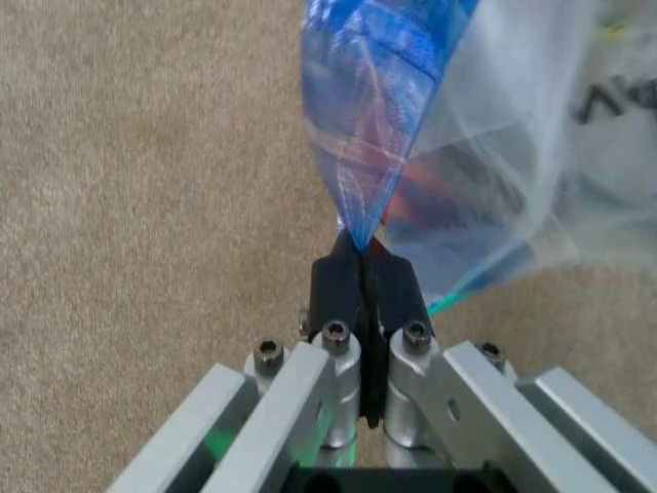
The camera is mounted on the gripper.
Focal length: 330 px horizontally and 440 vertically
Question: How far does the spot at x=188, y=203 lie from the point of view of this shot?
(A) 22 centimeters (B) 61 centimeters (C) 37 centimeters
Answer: C

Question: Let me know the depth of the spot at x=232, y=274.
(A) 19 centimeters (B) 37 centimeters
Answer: B

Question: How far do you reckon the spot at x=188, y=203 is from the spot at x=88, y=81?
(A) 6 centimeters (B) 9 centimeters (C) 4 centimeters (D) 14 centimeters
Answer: D

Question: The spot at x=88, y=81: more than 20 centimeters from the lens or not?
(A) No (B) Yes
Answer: B

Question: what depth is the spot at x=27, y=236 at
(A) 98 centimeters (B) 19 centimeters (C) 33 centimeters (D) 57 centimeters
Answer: C

